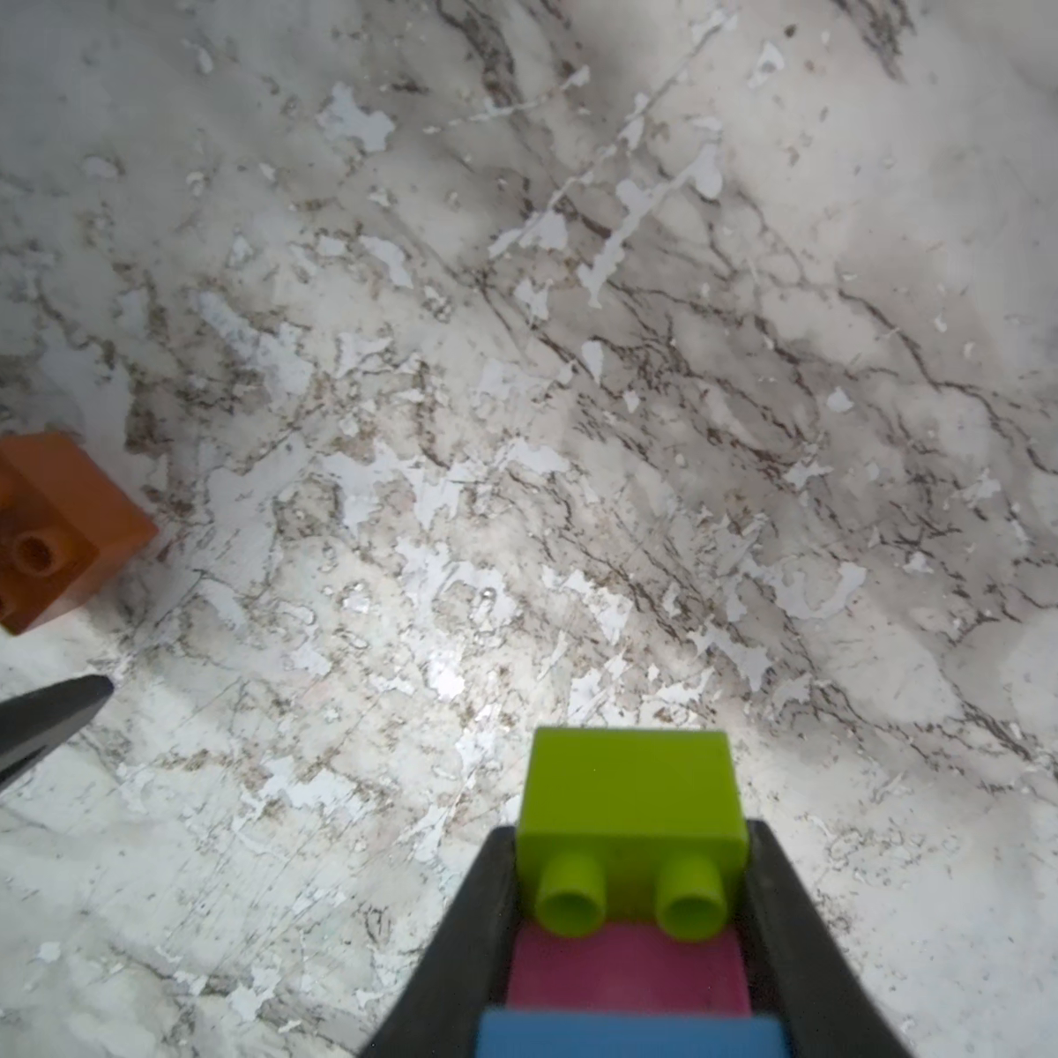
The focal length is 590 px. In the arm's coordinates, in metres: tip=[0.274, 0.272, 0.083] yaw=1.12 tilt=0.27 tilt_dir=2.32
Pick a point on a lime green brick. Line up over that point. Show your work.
Lime green brick: at (635, 835)
Where the gripper would land: (616, 865)
Error right in the picture ≈ 0.002 m
Error up in the picture ≈ 0.015 m
Picture right, in the arm's axes = (cos(yaw), sin(yaw)) = (cos(1.12), sin(1.12)) = (0.436, 0.900)
Picture up, in the arm's axes = (-sin(yaw), cos(yaw)) = (-0.900, 0.436)
Move = error right · picture right + error up · picture up = 0.002 · (0.436, 0.900) + 0.015 · (-0.900, 0.436) = (-0.013, 0.008) m
Target = tip + move = (0.274, 0.272) + (-0.013, 0.008) = (0.261, 0.280) m
Length of the move = √((-0.013)² + 0.008²) = 0.015 m
Lined up already (within 0.02 m)? 0.015 < 0.02, so yes
